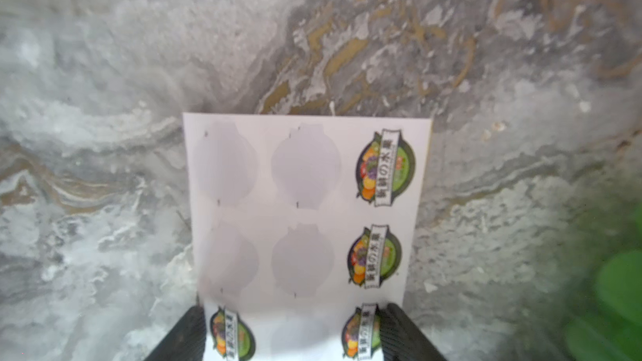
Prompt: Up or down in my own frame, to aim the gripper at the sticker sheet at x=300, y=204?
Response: Up.

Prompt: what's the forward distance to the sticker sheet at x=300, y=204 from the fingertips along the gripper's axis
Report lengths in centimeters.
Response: 1.0 cm.

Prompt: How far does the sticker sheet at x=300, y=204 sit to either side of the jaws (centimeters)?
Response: 0.1 cm to the right.

